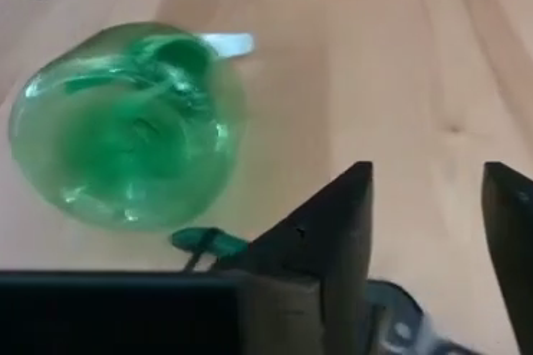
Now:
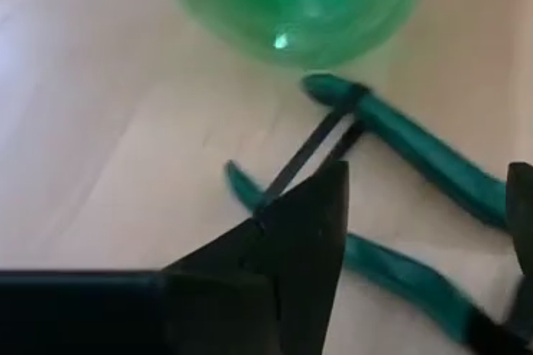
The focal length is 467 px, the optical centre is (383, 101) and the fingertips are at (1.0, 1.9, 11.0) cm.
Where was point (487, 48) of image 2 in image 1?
[308, 169]
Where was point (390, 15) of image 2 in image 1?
[217, 172]
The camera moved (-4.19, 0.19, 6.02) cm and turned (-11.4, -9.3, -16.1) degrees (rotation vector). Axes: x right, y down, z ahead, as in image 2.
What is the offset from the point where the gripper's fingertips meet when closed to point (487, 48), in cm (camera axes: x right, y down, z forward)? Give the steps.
Match in image 1: (308, 169)
Lens distortion: small
Corrected for the turn = (308, 169) rotated by (11.4, 9.3, 16.1) degrees = (381, 64)
Disparity in x = 381 - 487 = -106 px
Pixels from centre = 381 - 383 = -2 px
Depth = (focal length * move right - pixels from centre * move ahead) / disparity = (467 * (-4.19) - (-2) * 6.02) / (-106) = (-1956.73 - (-12.04)) / (-106) = -1944.69 / (-106) = 18.3 cm
Right of the camera = (x - centre x) * depth / focal length = (487 - 383) * 18.3 / 467 = 4.1 cm
Down from the camera = (y - centre y) * depth / focal length = (48 - 101) * 18.3 / 467 = -2.1 cm
Offset = (right, down, depth) - fingertips = (4.1, -2.1, 18.3) - (1.0, 1.9, 11.0) = (3.1, -4.0, 7.3) cm
Would closing now pinch that exact spot? no
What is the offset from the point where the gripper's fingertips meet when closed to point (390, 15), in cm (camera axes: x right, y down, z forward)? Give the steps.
Match in image 1: (217, 172)
Lens distortion: small
Corrected for the turn = (217, 172) rotated by (11.4, 9.3, 16.1) degrees = (298, 42)
Disparity in x = 298 - 390 = -92 px
Pixels from centre = 298 - 383 = -85 px
Depth = (focal length * move right - pixels from centre * move ahead) / disparity = (467 * (-4.19) - (-85) * 6.02) / (-92) = (-1956.73 - (-511.7)) / (-92) = -1445.03 / (-92) = 15.7 cm
Right of the camera = (x - centre x) * depth / focal length = (390 - 383) * 15.7 / 467 = 0.2 cm
Down from the camera = (y - centre y) * depth / focal length = (15 - 101) * 15.7 / 467 = -2.9 cm
Offset = (right, down, depth) - fingertips = (0.2, -2.9, 15.7) - (1.0, 1.9, 11.0) = (-0.8, -4.8, 4.7) cm
Would closing now pinch that exact spot? no
